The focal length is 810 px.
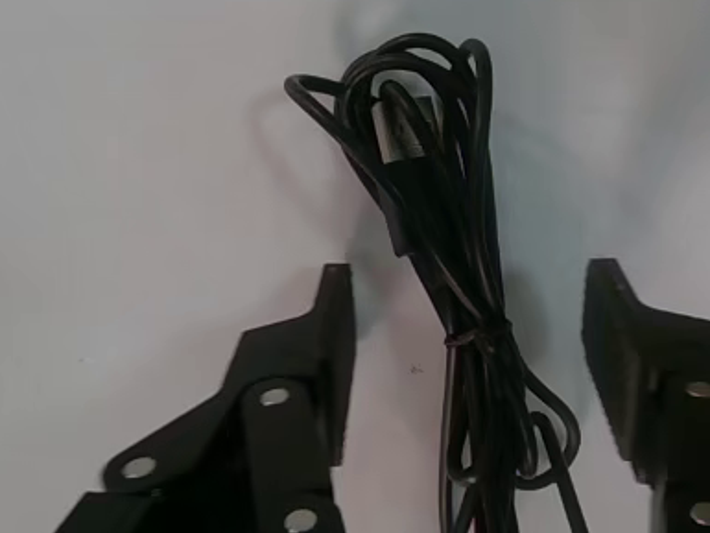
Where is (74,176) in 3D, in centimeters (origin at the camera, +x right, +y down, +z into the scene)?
(-5.6, -1.8, 16.7)

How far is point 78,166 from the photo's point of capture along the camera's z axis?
167 mm

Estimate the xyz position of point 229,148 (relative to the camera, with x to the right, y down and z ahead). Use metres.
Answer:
(-0.026, -0.025, 0.173)

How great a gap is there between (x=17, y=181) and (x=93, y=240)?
0.018m

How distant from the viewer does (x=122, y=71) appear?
0.169 m

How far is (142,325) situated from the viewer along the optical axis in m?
0.169

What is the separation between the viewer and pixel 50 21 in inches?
6.53

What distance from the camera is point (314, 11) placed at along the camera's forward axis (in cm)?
17.6

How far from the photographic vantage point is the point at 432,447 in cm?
18.0

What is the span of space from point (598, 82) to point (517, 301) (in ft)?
0.186

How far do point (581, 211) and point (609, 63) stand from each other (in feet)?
0.120

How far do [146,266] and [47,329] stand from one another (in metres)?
0.023

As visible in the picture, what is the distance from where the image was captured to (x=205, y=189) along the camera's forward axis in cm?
17.2

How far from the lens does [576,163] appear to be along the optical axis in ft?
0.616

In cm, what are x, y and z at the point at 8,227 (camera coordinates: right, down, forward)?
(-6.8, -0.8, 16.4)

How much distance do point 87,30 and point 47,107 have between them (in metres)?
0.018

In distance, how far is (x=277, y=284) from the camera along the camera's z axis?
0.575 feet
